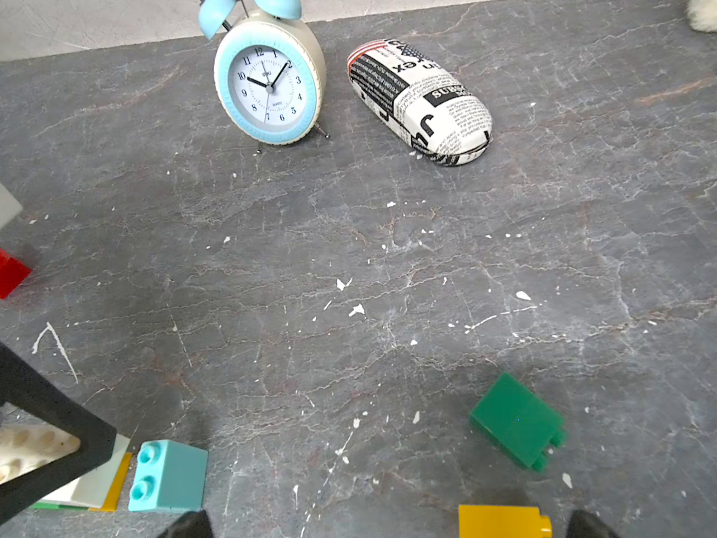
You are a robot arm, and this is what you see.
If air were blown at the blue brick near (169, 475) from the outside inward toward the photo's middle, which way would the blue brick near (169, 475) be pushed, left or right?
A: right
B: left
A: right
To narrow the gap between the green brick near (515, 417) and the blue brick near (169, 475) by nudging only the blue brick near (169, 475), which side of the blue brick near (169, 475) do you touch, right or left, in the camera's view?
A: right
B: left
B: left
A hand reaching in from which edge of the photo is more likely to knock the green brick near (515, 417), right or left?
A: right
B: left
A: right
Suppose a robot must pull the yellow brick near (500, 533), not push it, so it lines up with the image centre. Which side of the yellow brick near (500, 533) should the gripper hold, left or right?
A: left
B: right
A: left
